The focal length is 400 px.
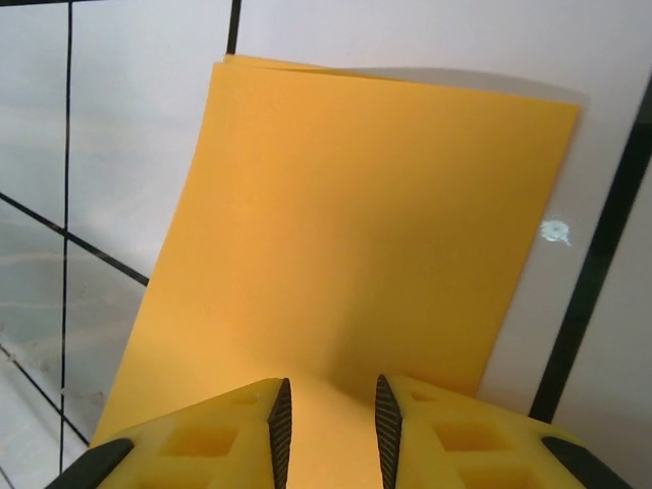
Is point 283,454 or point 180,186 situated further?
point 180,186

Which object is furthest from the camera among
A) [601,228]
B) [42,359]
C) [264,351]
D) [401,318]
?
[42,359]

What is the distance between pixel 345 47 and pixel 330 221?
0.133ft

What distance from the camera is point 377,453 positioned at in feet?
0.316

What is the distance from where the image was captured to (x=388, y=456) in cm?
8.7

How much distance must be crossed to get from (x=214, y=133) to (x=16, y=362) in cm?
22.6

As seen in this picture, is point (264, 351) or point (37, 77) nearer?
point (264, 351)

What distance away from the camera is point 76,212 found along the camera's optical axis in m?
0.178

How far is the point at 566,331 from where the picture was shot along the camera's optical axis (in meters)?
0.073

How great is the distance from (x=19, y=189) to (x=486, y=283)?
240 mm

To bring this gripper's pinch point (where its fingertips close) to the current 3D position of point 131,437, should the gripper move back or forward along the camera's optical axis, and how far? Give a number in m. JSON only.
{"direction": "back", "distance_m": 0.028}

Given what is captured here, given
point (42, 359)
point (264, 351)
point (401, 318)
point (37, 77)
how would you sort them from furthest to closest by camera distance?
point (42, 359) → point (37, 77) → point (264, 351) → point (401, 318)

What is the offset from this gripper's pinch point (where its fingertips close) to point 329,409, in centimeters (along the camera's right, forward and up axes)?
(-0.1, 1.0, -0.7)

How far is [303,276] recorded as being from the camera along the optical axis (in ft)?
0.343

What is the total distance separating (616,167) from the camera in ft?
0.216

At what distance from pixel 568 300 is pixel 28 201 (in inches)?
9.61

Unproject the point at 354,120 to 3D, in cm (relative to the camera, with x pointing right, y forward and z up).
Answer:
(0.7, 9.3, 2.9)

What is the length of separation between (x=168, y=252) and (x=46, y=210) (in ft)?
0.346

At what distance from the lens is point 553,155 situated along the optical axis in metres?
0.071

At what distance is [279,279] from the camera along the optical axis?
0.109m

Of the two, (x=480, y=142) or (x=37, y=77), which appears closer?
(x=480, y=142)

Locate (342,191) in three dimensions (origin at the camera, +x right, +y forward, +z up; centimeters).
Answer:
(0.4, 9.6, 1.4)

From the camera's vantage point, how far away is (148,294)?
14.4 cm

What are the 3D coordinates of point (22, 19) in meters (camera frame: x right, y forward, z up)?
(-0.143, 0.189, 0.108)

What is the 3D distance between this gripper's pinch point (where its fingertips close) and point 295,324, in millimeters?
22

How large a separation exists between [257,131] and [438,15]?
0.174 feet

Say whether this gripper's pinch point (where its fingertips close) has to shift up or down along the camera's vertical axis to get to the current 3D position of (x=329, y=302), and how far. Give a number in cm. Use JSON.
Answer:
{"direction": "up", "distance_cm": 2.1}
